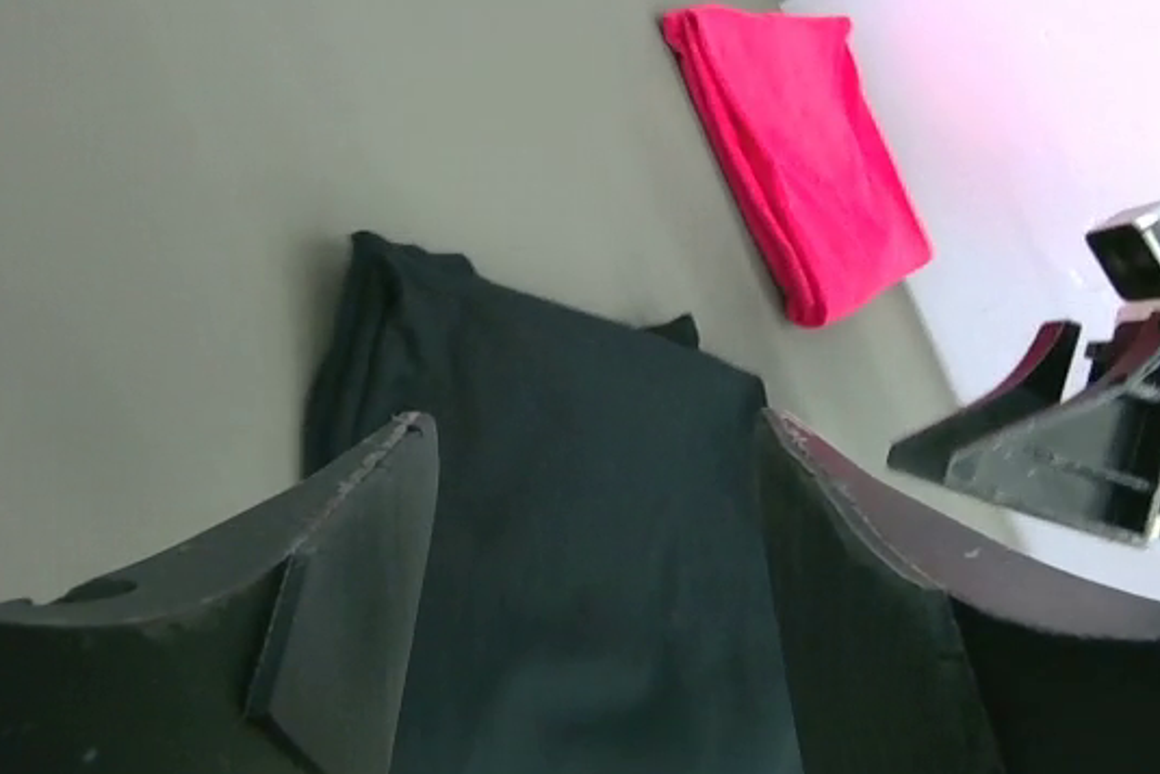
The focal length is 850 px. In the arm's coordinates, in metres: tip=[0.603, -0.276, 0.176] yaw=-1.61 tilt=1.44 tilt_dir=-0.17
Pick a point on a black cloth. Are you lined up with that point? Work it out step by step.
Black cloth: pixel (599, 694)
Where the gripper would land if it went straight down: (231, 569)
Error right in the image ≈ 0.134 m
Error up in the image ≈ -0.024 m
Image right, in the arm's axes = (cos(yaw), sin(yaw)) = (cos(-1.61), sin(-1.61)) = (-0.039, -0.999)
Image up, in the arm's axes = (-sin(yaw), cos(yaw)) = (0.999, -0.039)
Move = error right × image right + error up × image up = 0.134 × (-0.039, -0.999) + (-0.024) × (0.999, -0.039) = (-0.029, -0.133) m
New position = tip + move = (0.603, -0.276) + (-0.029, -0.133) = (0.574, -0.409) m
Distance to move = √((-0.029)² + (-0.133)²) = 0.136 m
Lined up (within 0.02 m)? 0.136 ≥ 0.02, so no
